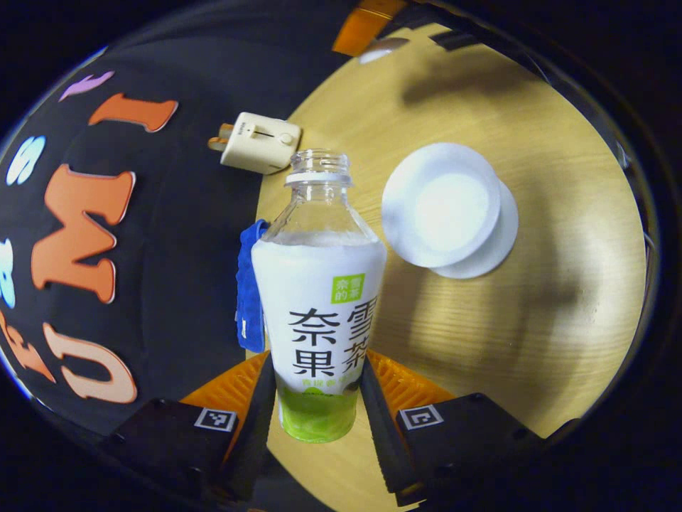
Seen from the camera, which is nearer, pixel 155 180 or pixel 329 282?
pixel 329 282

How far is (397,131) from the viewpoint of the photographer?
0.248 meters

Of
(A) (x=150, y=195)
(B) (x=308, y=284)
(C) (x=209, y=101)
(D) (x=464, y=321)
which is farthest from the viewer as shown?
(C) (x=209, y=101)

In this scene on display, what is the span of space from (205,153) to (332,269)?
0.706 meters

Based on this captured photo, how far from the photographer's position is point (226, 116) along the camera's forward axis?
1.842 ft

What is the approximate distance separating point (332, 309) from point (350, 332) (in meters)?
0.017

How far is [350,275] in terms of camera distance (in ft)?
0.261

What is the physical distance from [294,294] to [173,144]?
71.1 centimetres

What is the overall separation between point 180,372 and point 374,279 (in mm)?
735

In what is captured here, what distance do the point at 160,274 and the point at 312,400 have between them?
59.0 cm

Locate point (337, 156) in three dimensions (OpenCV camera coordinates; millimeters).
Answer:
(0, -48, 89)

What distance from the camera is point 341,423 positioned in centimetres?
10.9

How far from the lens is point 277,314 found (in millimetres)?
87

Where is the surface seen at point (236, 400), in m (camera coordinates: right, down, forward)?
(-0.044, 0.073, 0.073)

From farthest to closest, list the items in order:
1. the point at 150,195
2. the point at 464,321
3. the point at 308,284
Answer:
the point at 150,195, the point at 464,321, the point at 308,284

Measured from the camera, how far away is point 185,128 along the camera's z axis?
466mm

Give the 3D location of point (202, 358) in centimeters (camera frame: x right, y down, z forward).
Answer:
(-41.4, 35.7, 53.4)

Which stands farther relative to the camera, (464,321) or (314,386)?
(464,321)

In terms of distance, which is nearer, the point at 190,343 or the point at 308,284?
the point at 308,284

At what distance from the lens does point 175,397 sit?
43.7 cm

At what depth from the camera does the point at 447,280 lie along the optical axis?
18.1 cm

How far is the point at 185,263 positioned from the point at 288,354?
1.921ft

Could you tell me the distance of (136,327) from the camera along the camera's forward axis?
0.393 m
